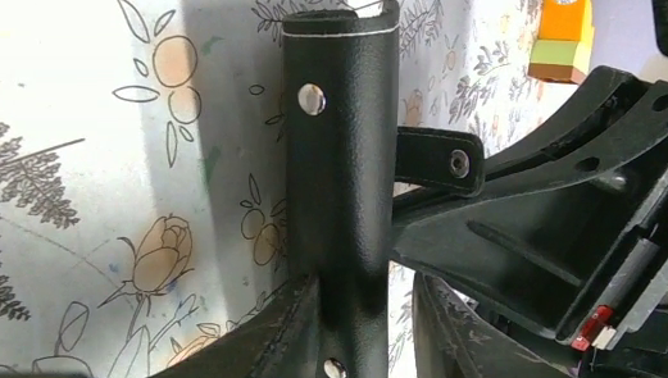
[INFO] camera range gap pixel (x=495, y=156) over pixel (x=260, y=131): 0.057 meters
